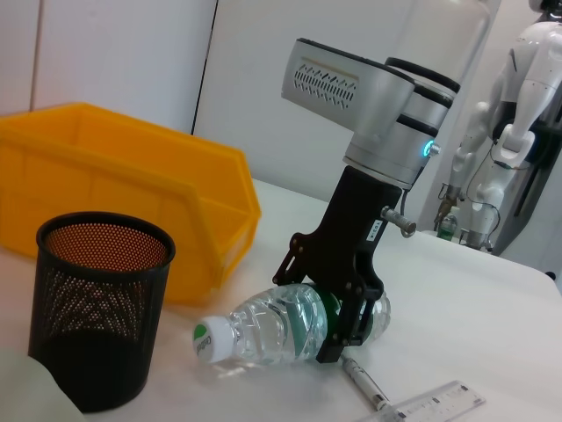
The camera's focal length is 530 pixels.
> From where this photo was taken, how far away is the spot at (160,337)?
Approx. 16.9 inches
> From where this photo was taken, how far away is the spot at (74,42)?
Approx. 20.8 inches
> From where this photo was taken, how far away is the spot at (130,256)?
Approx. 14.8 inches
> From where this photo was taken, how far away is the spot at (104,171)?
Approx. 16.9 inches
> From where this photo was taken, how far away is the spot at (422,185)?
Approx. 32.4 inches
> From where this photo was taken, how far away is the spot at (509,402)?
Approx. 18.2 inches
